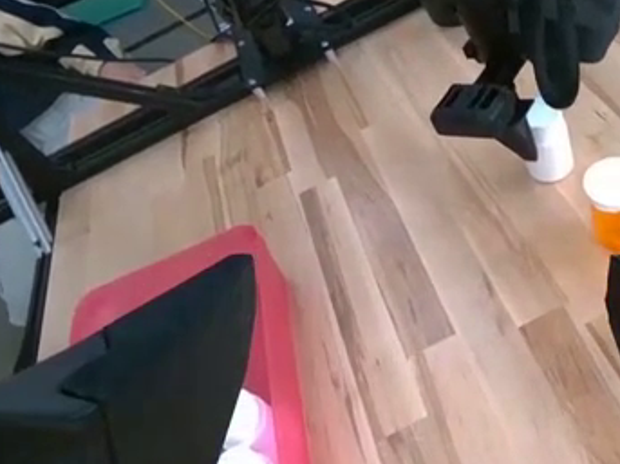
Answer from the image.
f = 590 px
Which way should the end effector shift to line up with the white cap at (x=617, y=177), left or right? Right.
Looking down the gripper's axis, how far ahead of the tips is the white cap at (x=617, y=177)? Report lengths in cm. 29.8 centimeters.
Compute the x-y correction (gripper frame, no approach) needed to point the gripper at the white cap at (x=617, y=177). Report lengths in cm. Right: 15.6 centimeters / down: 9.4 centimeters.
